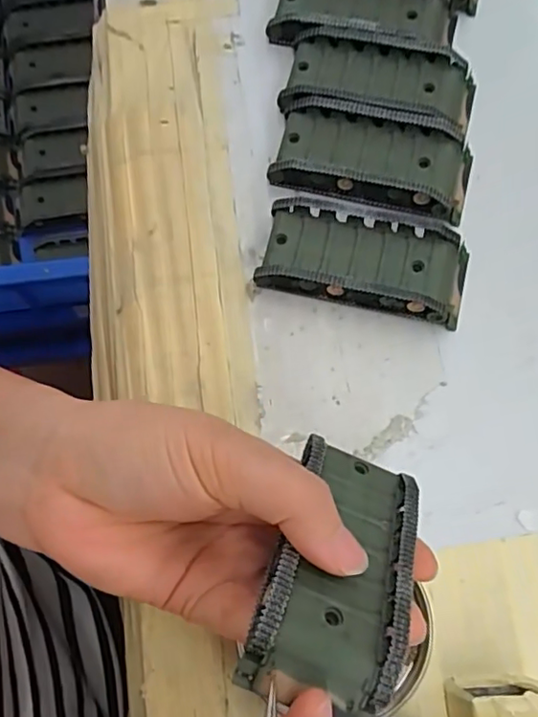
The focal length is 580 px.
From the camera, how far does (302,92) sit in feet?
1.058

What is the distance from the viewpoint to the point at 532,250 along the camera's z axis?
0.312m

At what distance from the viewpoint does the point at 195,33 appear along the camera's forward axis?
35.6 cm

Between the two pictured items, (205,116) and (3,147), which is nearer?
(205,116)

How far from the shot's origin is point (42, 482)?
0.605ft

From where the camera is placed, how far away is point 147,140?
1.039 feet

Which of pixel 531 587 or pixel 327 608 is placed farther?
pixel 531 587

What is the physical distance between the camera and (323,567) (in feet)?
0.561

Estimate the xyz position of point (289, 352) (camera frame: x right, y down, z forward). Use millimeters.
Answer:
(9, 0, 284)

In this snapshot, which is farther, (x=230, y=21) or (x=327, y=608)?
(x=230, y=21)

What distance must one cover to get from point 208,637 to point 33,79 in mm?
505

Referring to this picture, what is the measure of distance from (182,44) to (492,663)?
35.2 cm

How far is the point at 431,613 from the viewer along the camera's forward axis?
24.0cm

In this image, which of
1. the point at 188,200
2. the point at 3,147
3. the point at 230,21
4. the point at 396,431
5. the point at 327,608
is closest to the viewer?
the point at 327,608

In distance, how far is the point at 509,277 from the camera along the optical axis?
12.06 inches

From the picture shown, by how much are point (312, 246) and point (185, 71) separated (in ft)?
0.436

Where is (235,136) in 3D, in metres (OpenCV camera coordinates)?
(-0.019, -0.112, 0.329)

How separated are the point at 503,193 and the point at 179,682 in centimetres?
28.5

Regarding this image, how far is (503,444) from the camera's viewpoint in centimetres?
27.1

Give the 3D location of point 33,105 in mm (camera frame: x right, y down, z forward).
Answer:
(-206, -212, 537)

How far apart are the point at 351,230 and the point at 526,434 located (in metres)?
0.126

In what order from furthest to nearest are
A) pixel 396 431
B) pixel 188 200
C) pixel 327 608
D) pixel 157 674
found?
pixel 188 200 > pixel 396 431 > pixel 157 674 > pixel 327 608

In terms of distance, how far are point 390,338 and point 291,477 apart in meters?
0.133
